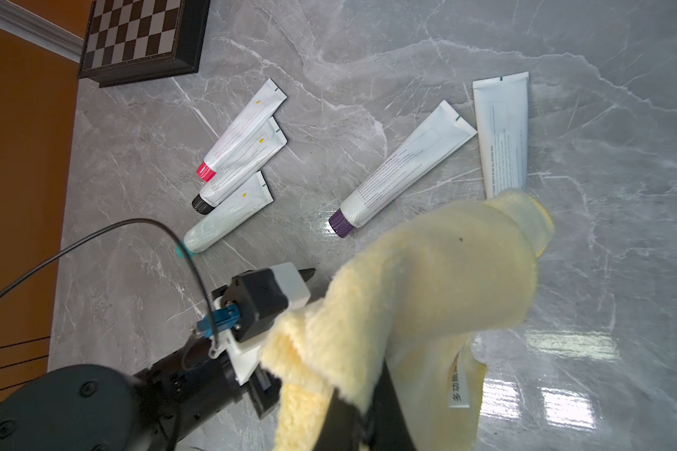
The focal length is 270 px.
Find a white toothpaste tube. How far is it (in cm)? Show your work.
Pixel: (442, 133)
Edges: (340, 237), (460, 116)
Size in the image = sqrt((460 - 340)**2 + (237 - 116)**2) = 170 px
Physical size ~ 17.1 cm
Depth = focal length * physical size / size in the image = 270 * 17.1 / 170 = 27.2 cm
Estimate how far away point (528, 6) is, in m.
0.270
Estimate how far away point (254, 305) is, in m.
0.174
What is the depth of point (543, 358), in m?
0.233
